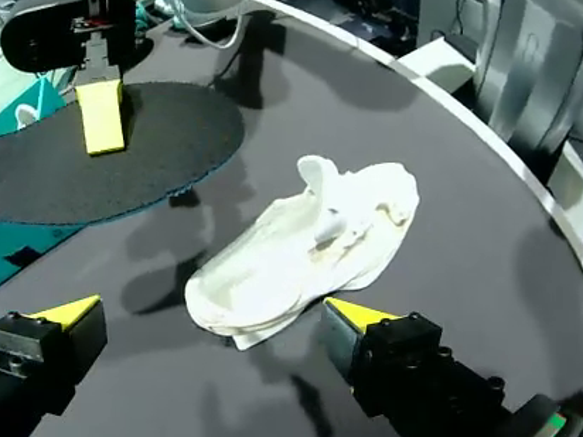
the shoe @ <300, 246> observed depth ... 25.1 cm
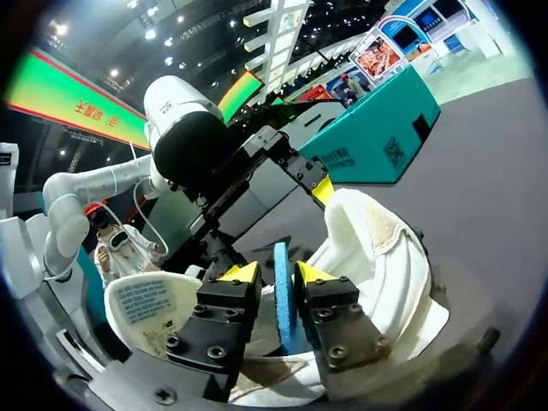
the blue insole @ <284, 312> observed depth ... 7.8 cm
